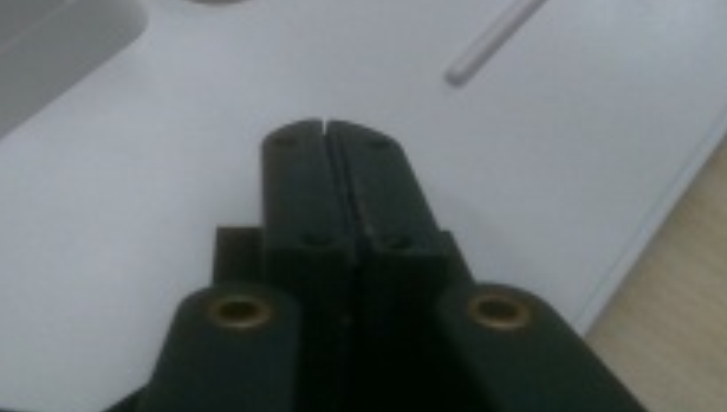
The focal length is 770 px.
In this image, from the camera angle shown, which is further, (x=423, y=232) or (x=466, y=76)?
(x=466, y=76)

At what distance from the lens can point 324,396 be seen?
77mm

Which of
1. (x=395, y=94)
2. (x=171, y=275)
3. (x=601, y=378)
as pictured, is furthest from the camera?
(x=395, y=94)

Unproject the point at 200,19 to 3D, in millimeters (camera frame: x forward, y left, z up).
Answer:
(134, 29, 33)

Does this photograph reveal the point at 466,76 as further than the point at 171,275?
Yes

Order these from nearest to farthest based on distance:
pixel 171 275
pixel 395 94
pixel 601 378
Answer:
pixel 601 378, pixel 171 275, pixel 395 94

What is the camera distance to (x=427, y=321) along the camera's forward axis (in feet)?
0.243

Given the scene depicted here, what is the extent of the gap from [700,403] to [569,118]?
0.047 metres

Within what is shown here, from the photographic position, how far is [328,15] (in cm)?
13.8

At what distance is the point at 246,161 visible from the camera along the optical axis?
12.2 centimetres

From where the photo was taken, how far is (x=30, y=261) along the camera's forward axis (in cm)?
10.9

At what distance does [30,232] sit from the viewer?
111 mm

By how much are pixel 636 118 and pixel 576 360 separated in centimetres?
8.0

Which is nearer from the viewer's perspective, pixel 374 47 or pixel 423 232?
pixel 423 232

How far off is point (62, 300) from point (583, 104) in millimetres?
91

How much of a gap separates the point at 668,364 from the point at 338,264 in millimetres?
74

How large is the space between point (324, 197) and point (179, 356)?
28mm

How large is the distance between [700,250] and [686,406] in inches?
1.10

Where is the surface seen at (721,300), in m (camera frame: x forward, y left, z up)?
(0.135, -0.057, -0.015)

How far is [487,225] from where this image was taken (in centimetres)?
12.2

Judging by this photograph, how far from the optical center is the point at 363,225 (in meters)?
0.081

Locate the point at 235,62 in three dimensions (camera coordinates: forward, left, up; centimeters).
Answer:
(13.0, 2.2, 2.5)

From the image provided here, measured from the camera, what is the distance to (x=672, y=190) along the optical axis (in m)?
0.130
